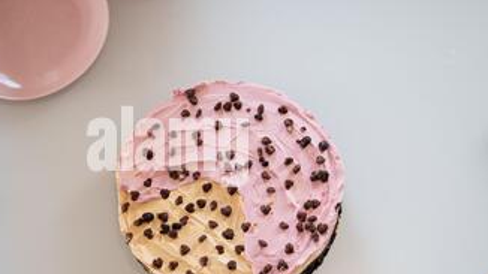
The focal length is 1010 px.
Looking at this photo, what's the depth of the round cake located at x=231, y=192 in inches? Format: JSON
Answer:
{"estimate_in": 43.7}
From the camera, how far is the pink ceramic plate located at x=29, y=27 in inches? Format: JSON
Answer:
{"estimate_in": 49.9}
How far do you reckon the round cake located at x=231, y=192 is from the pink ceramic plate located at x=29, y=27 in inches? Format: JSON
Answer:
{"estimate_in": 14.0}
